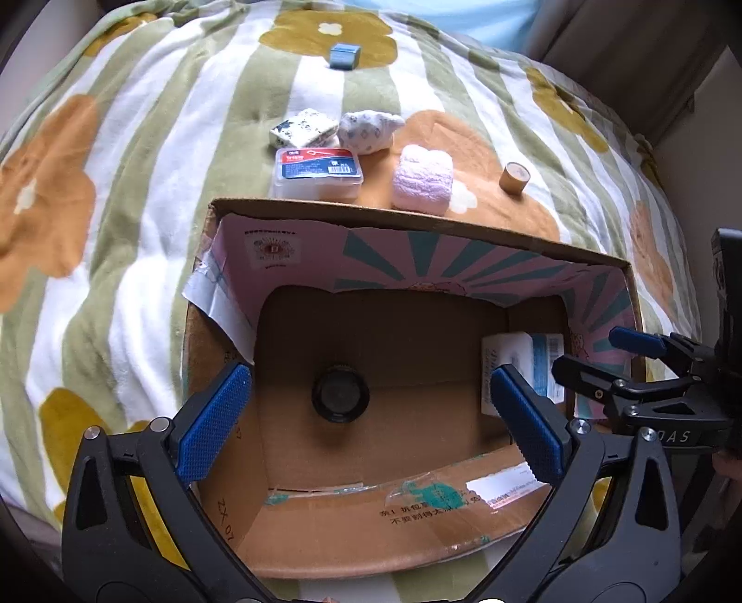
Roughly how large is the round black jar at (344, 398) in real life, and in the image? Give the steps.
Real size ≈ 4.0 cm
Edges: (319, 375), (361, 415)
Size in the image = sqrt((361 - 319)^2 + (415 - 375)^2) = 58 px
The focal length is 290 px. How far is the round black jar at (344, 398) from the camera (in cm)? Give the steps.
Depth = focal length * real size / size in the image = 290 * 4.0 / 58 = 20.0 cm
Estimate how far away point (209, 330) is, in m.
0.11
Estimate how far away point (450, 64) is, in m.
0.42
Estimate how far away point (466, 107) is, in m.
0.36
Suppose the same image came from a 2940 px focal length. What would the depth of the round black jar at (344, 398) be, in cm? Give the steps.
Depth = focal length * real size / size in the image = 2940 * 4.0 / 58 = 202.8 cm
